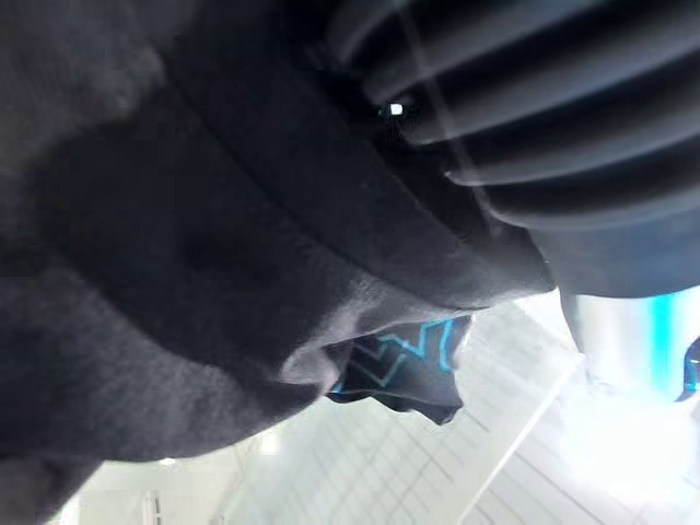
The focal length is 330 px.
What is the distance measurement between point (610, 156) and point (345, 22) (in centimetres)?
4.7

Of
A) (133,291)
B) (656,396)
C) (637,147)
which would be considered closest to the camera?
(637,147)

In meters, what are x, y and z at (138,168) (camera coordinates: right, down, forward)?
(-0.042, -0.020, 0.063)

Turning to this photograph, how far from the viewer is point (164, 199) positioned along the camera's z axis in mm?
66

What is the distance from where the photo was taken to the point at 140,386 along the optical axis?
7.5cm

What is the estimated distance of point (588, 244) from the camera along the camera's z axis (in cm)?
6.5

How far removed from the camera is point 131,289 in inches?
2.76

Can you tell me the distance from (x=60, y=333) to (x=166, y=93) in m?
0.06

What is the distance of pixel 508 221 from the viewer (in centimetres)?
7.0

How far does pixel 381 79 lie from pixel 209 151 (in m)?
0.04

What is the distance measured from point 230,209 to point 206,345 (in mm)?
33

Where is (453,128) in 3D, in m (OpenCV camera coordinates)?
(0.018, -0.027, 0.062)

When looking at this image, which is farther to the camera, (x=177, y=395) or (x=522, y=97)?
(x=177, y=395)

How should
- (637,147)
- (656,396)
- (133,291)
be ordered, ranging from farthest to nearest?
1. (656,396)
2. (133,291)
3. (637,147)

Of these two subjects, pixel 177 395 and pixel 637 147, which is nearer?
pixel 637 147

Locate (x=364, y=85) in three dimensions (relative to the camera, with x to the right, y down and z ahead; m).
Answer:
(0.001, -0.035, 0.062)

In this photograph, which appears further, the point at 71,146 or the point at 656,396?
the point at 656,396

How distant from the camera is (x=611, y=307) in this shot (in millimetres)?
77

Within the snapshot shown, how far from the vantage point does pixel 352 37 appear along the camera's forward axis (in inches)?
2.18

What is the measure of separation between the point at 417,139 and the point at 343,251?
27mm

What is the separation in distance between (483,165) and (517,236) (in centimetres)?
2.6

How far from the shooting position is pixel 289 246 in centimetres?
6.9

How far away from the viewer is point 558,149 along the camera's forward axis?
53mm
